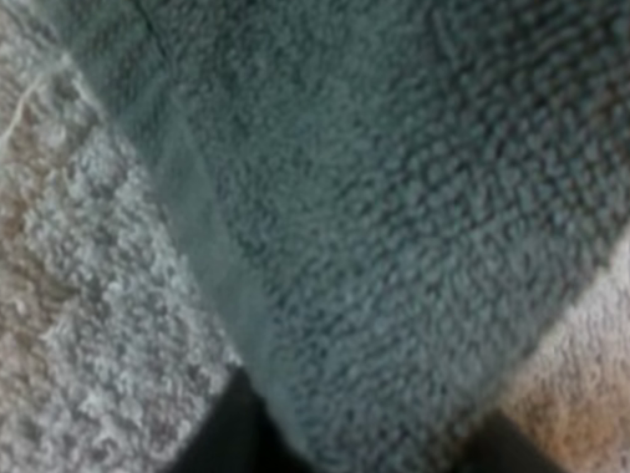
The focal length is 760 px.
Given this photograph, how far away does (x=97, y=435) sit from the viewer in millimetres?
124

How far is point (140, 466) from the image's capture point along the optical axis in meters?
0.125

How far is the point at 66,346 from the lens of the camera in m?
0.121

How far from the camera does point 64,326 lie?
0.121 m
